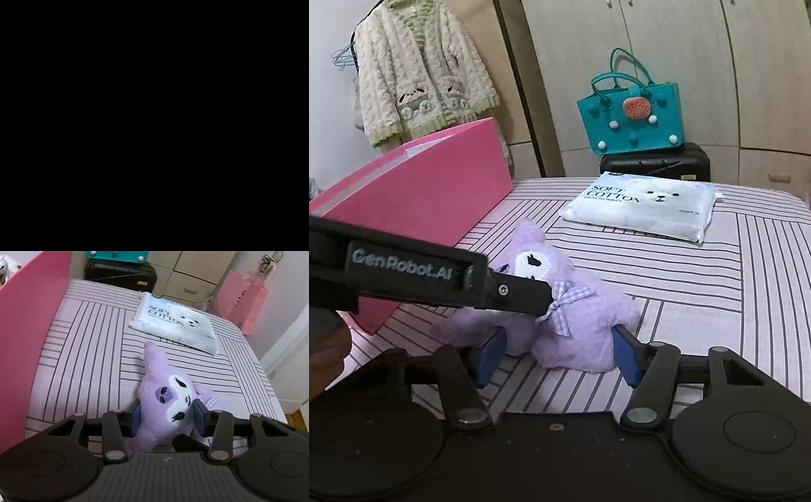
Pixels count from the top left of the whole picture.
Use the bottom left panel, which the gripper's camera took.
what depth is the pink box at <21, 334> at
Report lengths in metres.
0.102 m

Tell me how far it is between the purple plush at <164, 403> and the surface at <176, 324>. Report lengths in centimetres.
15.2 cm

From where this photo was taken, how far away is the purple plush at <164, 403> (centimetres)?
14.4 cm

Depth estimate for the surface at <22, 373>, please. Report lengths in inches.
4.6 in

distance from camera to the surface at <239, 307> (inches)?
30.7 in

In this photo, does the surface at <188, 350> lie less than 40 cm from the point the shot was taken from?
yes

